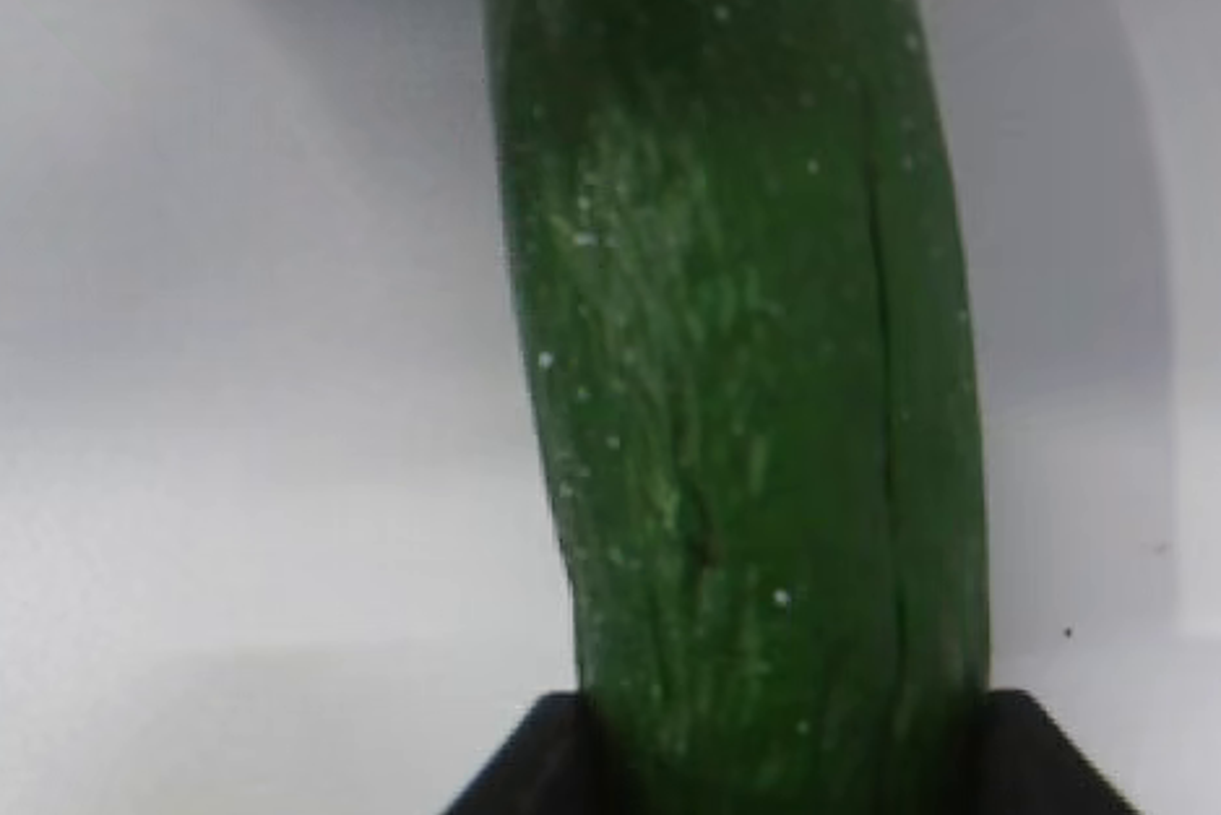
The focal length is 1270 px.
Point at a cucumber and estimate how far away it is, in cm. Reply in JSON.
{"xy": [748, 456], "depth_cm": 9.8}
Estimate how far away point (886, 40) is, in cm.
10.1
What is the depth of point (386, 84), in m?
0.147
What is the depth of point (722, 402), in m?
0.097
